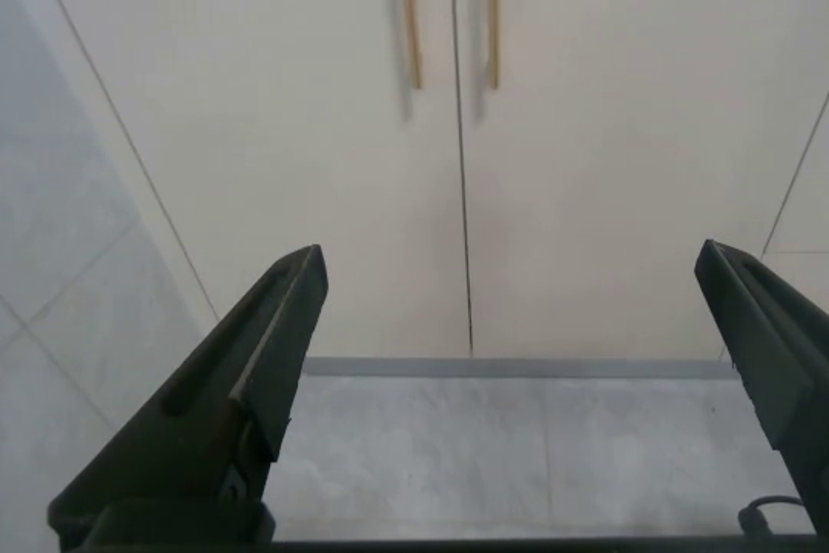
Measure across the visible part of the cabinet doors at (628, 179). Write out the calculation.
Actual size ≈ 39.1 cm
Edge pixels: (467, 179), (788, 179)
Size in pixels = 788 - 467 = 321 px
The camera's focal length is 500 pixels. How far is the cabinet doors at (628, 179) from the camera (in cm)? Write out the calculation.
Depth = focal length × actual size / size in pixels = 500 × 39.1 / 321 = 60.9 cm
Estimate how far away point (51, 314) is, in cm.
54.0
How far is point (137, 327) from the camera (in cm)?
66.2
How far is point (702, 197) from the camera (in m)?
0.619
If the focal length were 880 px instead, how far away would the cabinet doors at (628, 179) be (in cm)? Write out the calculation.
Depth = focal length × actual size / size in pixels = 880 × 39.1 / 321 = 107.2 cm
